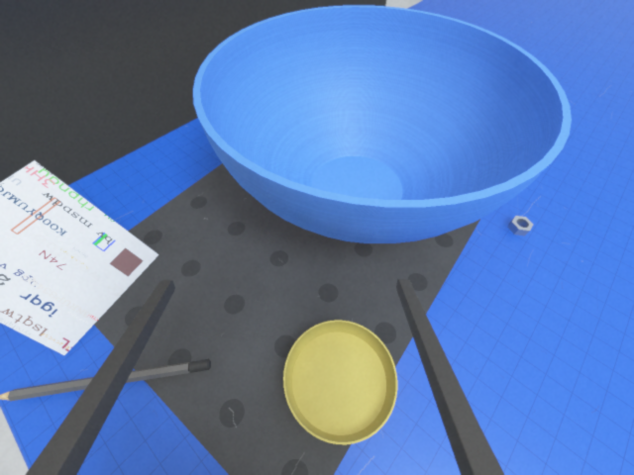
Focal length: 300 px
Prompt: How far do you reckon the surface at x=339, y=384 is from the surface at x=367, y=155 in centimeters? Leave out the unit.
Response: 23

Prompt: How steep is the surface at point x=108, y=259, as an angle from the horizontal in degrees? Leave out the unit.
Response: 45

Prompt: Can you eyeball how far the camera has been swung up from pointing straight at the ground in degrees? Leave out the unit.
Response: 35

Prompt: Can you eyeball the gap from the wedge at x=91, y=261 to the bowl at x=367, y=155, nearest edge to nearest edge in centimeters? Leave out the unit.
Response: 11

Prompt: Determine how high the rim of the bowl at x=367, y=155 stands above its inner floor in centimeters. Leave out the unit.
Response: 11

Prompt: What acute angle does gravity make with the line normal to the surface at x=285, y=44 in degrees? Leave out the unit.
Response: 77

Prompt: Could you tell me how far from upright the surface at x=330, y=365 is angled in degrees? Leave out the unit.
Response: 90

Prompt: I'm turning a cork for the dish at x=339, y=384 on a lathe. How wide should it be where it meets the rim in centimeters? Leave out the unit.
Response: 7

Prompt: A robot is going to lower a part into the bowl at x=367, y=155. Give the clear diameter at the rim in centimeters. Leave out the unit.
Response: 24

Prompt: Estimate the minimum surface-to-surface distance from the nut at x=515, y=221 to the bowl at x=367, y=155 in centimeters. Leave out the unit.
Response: 6

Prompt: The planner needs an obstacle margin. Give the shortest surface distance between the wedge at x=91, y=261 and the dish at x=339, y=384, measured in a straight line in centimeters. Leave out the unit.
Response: 14

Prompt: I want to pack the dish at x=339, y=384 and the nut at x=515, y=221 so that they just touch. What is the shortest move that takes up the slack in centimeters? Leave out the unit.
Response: 17

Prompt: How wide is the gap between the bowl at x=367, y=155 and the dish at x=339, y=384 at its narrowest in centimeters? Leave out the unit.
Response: 6

